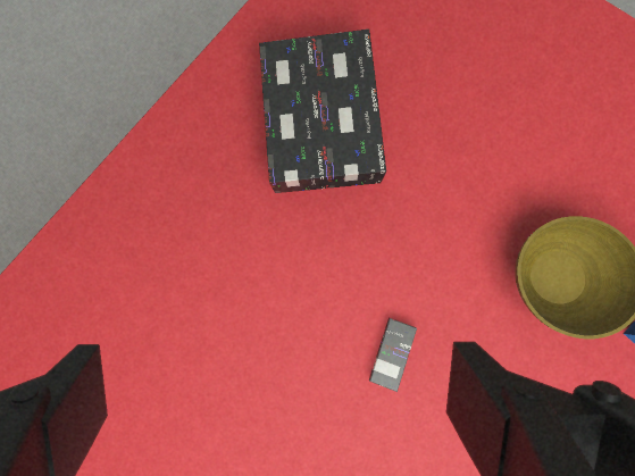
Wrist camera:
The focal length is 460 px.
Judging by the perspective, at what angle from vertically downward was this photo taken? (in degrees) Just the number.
7

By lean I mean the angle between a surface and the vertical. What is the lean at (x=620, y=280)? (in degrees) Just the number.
30

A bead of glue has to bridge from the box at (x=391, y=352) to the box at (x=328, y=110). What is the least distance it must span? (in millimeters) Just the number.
138

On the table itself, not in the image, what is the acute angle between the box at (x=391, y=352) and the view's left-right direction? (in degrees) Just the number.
71

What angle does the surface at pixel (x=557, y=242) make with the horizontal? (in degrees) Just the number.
47

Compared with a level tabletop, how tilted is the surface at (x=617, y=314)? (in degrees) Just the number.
68

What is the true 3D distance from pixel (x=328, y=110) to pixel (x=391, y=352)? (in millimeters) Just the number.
244

